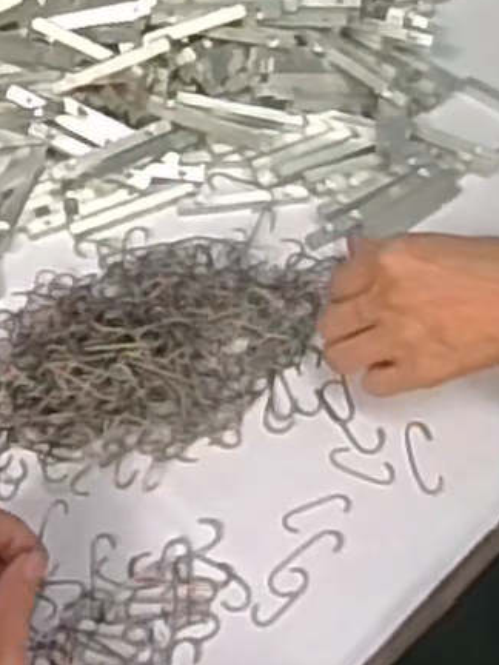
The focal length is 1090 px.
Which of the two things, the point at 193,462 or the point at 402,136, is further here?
the point at 402,136

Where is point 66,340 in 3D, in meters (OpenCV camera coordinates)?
(-0.094, 0.004, 0.559)

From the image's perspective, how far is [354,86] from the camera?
2.137ft

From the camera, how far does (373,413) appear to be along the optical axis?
571 mm

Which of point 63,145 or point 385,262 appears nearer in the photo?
point 385,262

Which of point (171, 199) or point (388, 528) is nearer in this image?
point (388, 528)

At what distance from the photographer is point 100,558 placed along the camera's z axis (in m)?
0.536

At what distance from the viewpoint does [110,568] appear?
53.4cm

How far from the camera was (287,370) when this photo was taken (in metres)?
0.582

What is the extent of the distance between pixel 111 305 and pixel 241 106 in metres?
0.161

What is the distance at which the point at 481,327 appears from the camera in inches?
20.22

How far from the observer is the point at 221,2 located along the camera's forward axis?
0.622 m

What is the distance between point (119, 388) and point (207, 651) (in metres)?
0.131

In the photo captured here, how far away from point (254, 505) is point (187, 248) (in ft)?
0.500

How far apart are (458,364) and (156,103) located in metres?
0.235

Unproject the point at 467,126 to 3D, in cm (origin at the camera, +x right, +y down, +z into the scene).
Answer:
(13.3, -12.5, 65.5)

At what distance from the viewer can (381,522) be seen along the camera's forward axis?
54.2 centimetres

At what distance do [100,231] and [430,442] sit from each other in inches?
8.68

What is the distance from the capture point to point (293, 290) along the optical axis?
60.2cm

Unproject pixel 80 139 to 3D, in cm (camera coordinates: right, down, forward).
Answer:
(-9.7, -11.1, 61.9)

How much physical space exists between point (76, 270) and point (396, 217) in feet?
0.612
